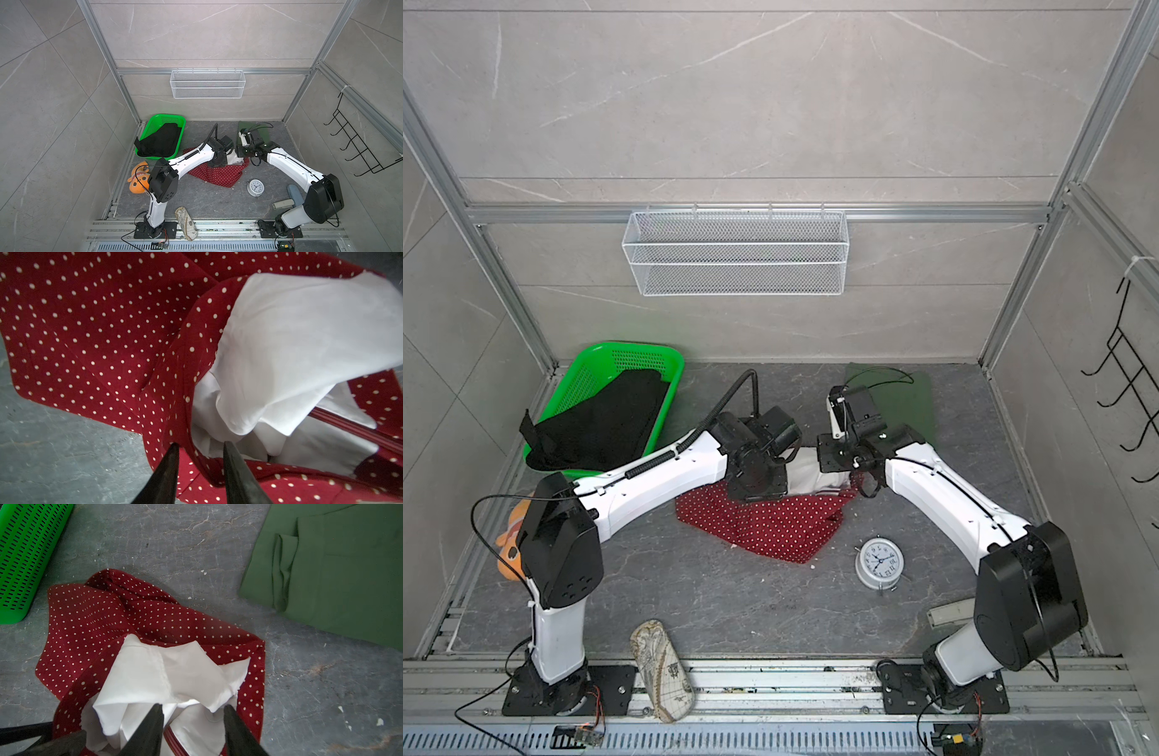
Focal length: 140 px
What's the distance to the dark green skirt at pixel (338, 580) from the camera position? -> 8.1 inches.
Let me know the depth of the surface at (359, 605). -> Estimated at 7.8 inches.
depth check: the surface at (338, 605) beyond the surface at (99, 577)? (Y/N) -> N
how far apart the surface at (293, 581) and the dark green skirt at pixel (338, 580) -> I get 2.4 inches.
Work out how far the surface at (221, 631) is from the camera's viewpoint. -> It's about 8.7 inches away.
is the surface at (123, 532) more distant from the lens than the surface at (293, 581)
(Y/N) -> Y
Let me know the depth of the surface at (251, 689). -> Estimated at 7.9 inches.
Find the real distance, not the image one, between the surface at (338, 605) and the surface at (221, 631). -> Close to 6.6 inches.
